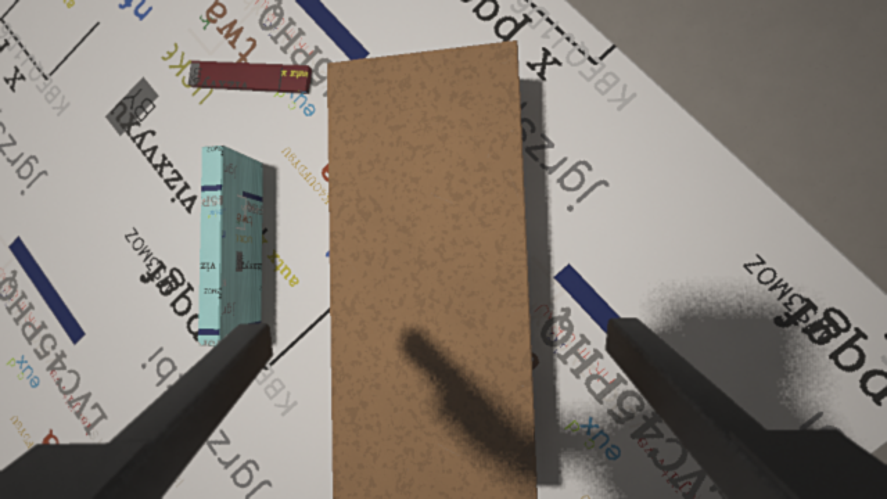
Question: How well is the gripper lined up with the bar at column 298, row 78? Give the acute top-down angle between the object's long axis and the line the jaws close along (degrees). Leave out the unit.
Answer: 8

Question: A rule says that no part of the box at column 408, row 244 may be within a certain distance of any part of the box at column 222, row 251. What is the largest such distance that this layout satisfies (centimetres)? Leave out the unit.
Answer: 7

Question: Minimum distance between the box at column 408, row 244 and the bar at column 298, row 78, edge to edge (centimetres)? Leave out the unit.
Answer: 3

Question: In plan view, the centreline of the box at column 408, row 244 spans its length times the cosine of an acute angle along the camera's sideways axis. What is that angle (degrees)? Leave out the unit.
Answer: 88

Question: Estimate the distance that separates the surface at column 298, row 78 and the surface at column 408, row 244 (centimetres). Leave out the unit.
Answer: 15

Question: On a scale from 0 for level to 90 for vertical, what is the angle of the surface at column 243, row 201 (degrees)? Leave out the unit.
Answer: 90

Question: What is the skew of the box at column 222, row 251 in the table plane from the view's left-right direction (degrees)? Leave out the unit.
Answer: 89

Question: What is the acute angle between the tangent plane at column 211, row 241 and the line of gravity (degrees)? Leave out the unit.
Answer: 90

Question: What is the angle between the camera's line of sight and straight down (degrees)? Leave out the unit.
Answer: 10

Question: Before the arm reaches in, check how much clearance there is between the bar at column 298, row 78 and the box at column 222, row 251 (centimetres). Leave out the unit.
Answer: 5

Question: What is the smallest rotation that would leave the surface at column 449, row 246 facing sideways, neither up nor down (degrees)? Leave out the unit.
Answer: 90

